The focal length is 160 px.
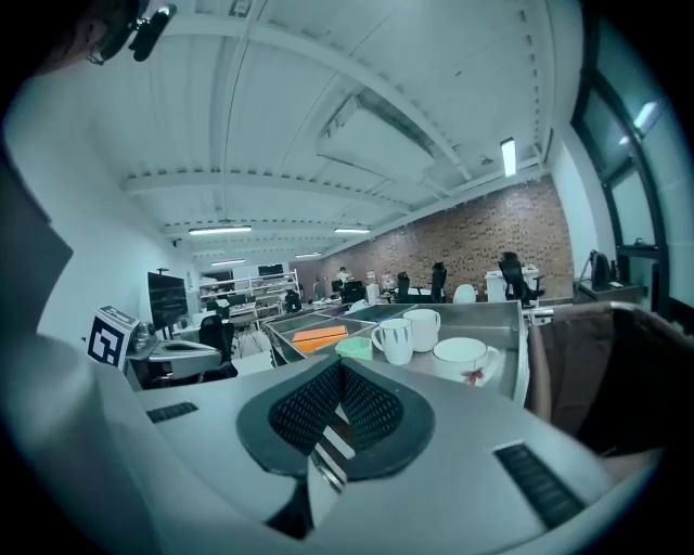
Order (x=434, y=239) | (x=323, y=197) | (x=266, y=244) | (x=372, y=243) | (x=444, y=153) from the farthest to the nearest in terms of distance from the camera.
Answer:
1. (x=372, y=243)
2. (x=266, y=244)
3. (x=434, y=239)
4. (x=323, y=197)
5. (x=444, y=153)

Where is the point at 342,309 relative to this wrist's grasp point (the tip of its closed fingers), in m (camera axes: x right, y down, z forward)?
(0.006, 0.135, 0.809)

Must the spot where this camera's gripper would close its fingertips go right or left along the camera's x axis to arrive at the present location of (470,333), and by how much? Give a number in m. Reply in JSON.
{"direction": "right", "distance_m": 0.382}

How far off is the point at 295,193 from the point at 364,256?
11.019 ft

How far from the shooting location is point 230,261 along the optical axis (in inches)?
175.35

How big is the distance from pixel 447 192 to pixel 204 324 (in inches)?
180.45

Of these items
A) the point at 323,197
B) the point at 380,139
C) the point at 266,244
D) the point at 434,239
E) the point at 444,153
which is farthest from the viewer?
the point at 266,244

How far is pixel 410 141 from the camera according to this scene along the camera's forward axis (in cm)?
144.3

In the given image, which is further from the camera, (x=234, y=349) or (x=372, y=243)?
(x=372, y=243)

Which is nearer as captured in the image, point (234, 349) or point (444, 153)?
point (444, 153)

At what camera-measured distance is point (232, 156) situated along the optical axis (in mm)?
1504

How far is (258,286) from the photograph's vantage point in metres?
4.955

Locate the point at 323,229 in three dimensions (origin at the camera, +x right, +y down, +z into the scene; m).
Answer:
(-0.509, -1.294, 4.381)

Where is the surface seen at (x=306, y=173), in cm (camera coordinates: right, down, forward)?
(-54.8, -156.8, 224.2)

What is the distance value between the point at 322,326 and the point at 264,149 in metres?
2.140

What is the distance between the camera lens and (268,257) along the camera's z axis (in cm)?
494.3

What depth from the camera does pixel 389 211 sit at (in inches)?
170.58

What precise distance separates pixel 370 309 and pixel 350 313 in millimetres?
114

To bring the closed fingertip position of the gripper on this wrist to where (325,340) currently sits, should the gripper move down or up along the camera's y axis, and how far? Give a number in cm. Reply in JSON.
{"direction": "down", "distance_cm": 12.1}

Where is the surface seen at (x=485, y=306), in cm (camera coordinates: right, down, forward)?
(42.7, 8.9, 39.5)

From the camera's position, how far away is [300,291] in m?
5.454

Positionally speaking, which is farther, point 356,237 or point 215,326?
point 356,237

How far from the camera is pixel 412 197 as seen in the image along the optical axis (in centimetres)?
362.1

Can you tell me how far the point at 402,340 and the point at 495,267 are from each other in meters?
3.868

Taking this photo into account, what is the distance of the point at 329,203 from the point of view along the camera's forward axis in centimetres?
336.8

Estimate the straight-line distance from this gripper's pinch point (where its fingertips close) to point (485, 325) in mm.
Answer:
530

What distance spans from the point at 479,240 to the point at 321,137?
3.570 metres
